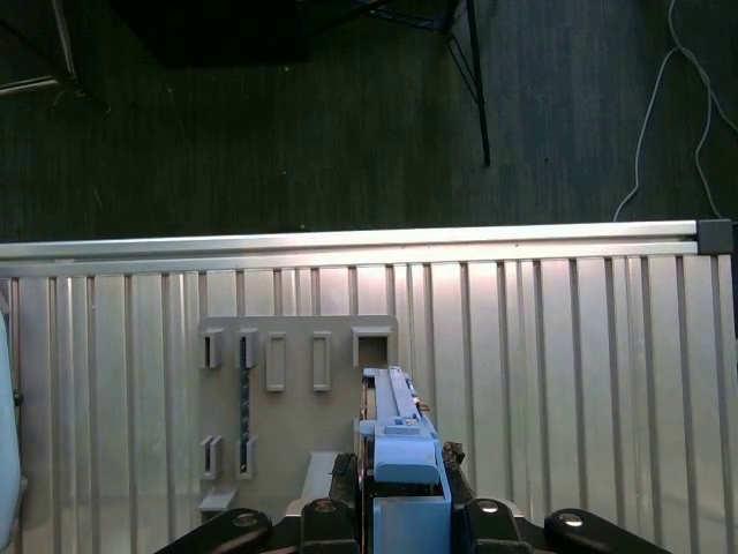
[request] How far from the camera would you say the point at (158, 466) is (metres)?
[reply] The distance from the camera to the point at (158, 466) is 0.474 metres.
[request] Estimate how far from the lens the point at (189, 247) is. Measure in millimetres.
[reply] From where the picture was taken, the point at (189, 247) is about 480 millimetres away.
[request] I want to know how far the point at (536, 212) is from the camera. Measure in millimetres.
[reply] The z-distance from the camera to the point at (536, 212) is 1321 millimetres.
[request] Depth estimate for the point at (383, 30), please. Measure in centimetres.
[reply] From where the picture was taken, the point at (383, 30) is about 132.4 centimetres away.
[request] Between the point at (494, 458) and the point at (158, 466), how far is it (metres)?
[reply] The distance separating the point at (158, 466) and the point at (494, 458) is roughly 0.354 metres.
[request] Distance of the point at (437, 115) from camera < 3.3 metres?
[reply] Yes.
